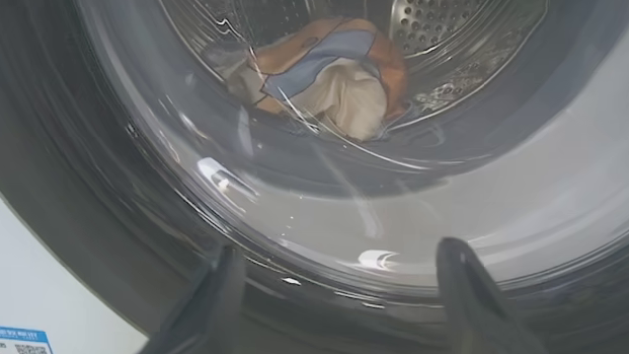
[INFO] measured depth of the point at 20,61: 256 mm
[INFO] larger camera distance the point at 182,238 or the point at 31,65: The point at 182,238
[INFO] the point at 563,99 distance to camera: 315 mm
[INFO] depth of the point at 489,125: 342 mm
